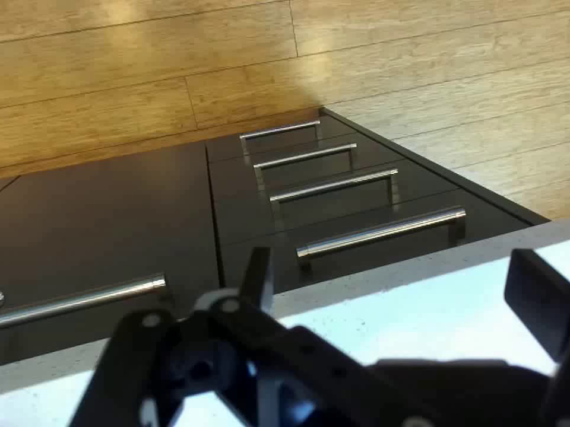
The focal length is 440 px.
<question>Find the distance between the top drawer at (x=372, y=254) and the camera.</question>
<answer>roughly 42.9cm</answer>
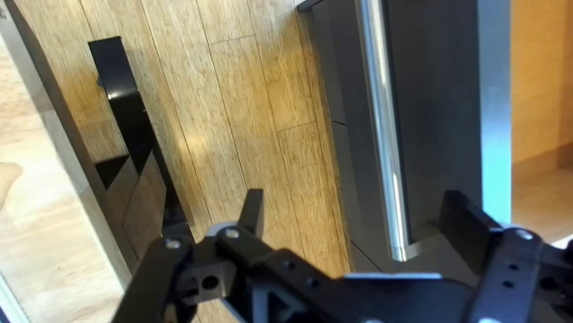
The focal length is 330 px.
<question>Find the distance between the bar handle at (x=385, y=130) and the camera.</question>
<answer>roughly 20.4cm</answer>
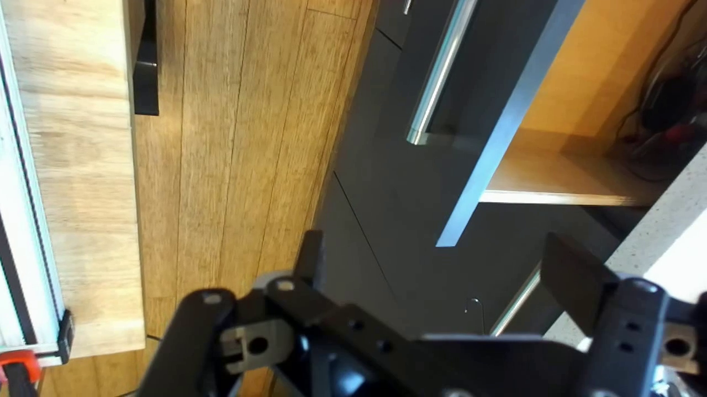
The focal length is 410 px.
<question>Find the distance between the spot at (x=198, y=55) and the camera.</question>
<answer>roughly 98.7cm</answer>
